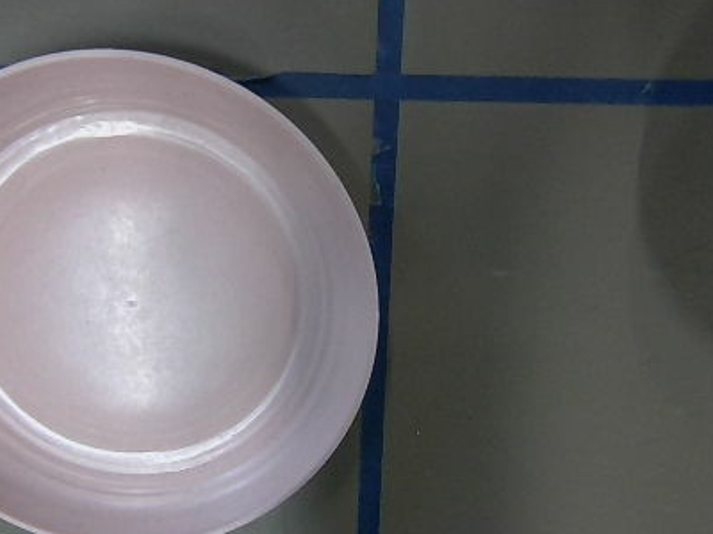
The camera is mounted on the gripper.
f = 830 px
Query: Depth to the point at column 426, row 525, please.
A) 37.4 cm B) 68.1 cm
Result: A)
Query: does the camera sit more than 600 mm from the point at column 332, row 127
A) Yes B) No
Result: B)
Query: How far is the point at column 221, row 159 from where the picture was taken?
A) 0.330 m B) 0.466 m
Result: A)
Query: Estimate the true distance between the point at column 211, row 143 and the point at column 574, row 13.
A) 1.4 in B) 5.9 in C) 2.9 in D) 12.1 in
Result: B)
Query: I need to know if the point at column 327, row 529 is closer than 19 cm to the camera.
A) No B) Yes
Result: A)
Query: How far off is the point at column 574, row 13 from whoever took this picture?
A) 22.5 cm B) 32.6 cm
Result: B)
